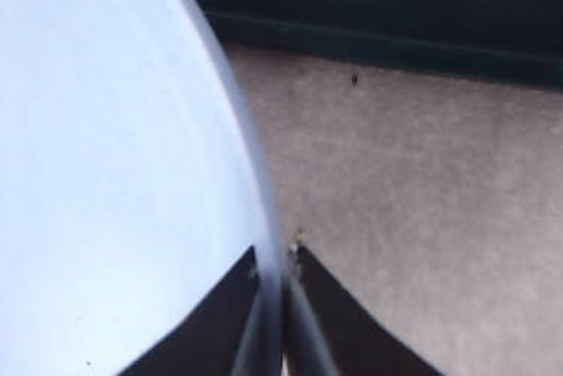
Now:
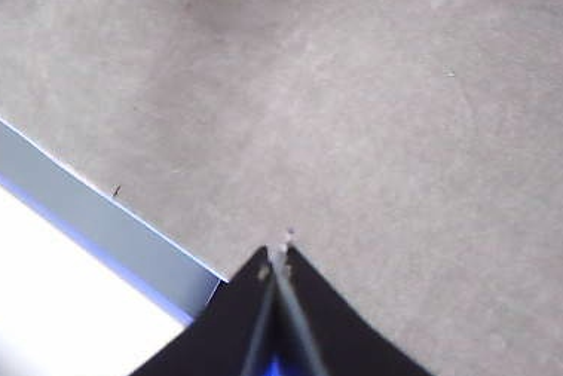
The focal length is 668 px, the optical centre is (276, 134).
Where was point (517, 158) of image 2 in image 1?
hidden
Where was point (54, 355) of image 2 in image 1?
out of view
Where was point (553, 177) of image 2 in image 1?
hidden
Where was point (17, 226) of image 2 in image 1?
out of view
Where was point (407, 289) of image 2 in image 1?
out of view
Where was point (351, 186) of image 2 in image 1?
out of view
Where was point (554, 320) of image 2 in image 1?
out of view
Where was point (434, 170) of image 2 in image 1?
hidden
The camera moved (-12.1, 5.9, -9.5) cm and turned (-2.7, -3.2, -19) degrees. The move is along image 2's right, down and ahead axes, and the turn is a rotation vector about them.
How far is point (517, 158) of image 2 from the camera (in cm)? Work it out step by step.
In image 1: hidden, so can't triangulate
Depth: about 36.7 cm
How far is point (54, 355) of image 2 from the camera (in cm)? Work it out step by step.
In image 1: out of view, so can't triangulate
Depth: about 47.1 cm
